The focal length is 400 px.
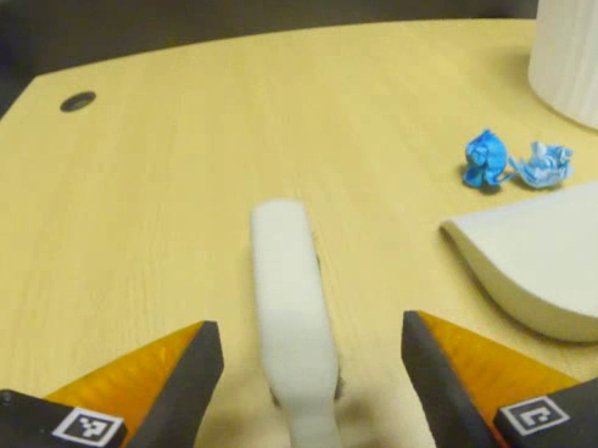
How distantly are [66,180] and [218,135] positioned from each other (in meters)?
0.167

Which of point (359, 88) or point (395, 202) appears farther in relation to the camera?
point (359, 88)

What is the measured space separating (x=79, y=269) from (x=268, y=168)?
18.8 centimetres

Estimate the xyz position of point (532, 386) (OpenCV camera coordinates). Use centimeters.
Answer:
(6.6, 5.8, 9.0)

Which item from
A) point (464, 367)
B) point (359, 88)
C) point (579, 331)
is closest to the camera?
point (464, 367)

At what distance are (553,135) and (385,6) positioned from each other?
405mm

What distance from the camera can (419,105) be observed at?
0.391 m

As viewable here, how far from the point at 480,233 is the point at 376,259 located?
0.074m

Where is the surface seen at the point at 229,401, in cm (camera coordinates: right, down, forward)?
(-3.9, 11.9, 20.3)

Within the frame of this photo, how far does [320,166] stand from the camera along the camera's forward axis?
336 mm

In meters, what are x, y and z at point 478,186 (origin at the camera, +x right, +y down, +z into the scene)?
(0.152, -0.030, 0.306)

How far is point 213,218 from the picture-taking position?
30.4cm

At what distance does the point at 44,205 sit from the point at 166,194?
0.131 m

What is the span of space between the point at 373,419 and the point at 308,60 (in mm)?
476

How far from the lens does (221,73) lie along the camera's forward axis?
47.2 centimetres

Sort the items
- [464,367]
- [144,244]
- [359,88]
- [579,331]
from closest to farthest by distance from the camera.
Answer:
[464,367] < [579,331] < [144,244] < [359,88]

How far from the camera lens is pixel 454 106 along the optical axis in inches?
15.20

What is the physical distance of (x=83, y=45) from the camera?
1.722ft

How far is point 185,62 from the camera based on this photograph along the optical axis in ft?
1.665

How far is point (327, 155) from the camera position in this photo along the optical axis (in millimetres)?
346

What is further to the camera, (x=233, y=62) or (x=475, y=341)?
(x=233, y=62)

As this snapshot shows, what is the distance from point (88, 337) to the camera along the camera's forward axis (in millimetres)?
231
